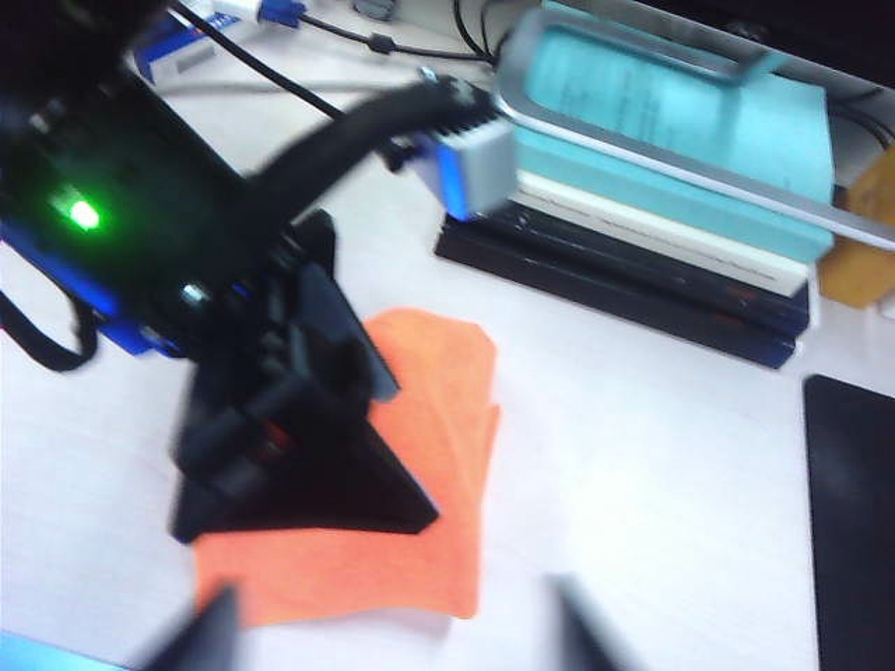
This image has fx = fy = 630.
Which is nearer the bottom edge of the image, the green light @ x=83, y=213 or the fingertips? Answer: The fingertips
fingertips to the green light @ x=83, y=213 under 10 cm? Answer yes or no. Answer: No
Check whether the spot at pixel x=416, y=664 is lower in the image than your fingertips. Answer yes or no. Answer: Yes
